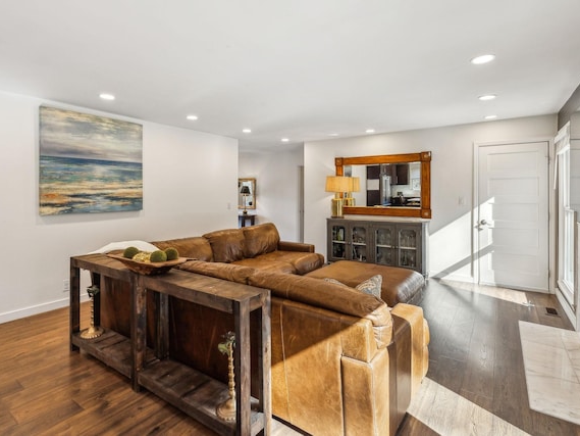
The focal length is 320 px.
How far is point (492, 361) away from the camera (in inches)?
98.7

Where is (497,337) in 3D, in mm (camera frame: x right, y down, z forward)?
(1927, 1105, 2946)

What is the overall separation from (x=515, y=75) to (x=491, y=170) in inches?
80.7

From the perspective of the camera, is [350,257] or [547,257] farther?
[350,257]

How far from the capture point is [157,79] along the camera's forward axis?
2.95 meters

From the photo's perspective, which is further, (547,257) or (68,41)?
(547,257)

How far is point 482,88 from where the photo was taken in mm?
3192

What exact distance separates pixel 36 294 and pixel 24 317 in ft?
0.80

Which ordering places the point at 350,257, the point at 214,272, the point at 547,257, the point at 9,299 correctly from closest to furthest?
the point at 214,272, the point at 9,299, the point at 547,257, the point at 350,257

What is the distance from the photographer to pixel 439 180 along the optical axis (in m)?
5.02

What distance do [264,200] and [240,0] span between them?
21.6 ft

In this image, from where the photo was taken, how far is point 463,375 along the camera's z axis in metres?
2.32

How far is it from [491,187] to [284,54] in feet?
12.3

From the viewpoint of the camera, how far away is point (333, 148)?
605cm

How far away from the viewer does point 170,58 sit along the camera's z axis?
8.24ft

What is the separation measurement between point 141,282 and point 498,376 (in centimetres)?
259

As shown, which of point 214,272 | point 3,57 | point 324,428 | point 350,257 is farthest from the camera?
point 350,257

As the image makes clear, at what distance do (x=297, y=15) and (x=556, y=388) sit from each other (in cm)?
296

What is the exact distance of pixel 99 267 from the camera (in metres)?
2.37

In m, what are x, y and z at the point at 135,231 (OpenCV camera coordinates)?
(-2.17, 0.19, 4.48)

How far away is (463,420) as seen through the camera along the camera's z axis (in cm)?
185

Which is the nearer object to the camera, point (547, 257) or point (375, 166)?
point (547, 257)

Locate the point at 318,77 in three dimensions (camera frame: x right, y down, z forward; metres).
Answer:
(0.26, -1.27, 2.89)
